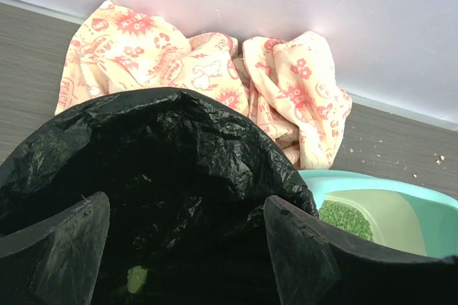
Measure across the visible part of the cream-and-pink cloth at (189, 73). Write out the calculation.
True size ≈ 47.7 cm
Edge pixels: (69, 47), (350, 110)
Size in pixels = √((350 - 69)² + (110 - 47)²) = 288 px
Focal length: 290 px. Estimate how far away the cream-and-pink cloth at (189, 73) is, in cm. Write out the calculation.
Depth = focal length × true size / size in pixels = 290 × 47.7 / 288 = 48.0 cm
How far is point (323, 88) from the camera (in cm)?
41.6
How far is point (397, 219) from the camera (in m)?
0.468
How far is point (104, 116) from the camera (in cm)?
18.4
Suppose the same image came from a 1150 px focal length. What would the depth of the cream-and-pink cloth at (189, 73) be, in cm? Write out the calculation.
Depth = focal length × true size / size in pixels = 1150 × 47.7 / 288 = 190.5 cm
